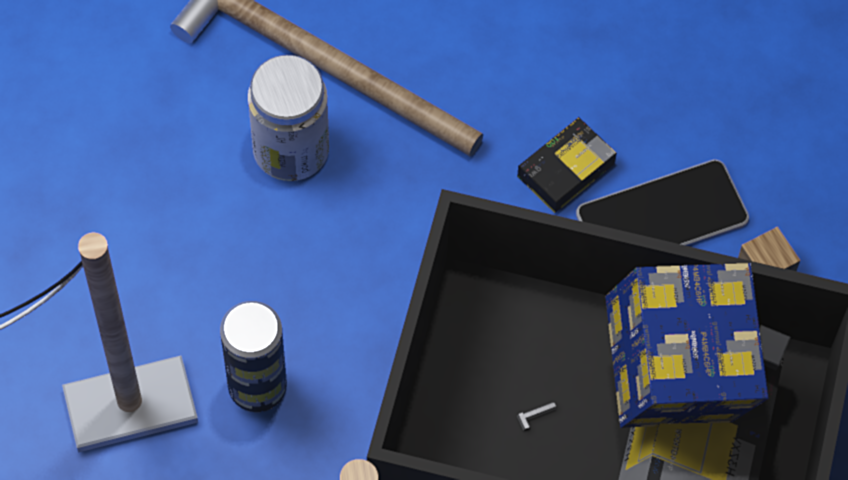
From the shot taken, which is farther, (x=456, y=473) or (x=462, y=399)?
(x=462, y=399)

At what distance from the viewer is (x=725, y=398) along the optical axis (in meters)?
2.12

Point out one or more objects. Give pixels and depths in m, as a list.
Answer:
- phone [673,206]: 2.380 m
- box [686,345]: 2.124 m

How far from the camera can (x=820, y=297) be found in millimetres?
2240

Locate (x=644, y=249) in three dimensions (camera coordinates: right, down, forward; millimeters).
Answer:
(193, 8, 2242)

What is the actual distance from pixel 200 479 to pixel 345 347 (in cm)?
18.0

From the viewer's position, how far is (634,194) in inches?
93.88

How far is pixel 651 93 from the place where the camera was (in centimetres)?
244.0

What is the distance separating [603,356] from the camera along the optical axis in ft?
7.61

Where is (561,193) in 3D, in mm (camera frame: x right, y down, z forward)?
(127, -43, 2366)

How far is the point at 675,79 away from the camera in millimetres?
2447

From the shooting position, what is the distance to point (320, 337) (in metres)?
2.33

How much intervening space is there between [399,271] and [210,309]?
17.7 centimetres

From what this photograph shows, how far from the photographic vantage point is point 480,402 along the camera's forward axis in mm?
2298

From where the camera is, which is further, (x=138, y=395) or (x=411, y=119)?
(x=411, y=119)

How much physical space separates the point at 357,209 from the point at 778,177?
0.40 m

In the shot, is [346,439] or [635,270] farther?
[346,439]

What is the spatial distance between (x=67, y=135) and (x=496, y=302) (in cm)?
43.6
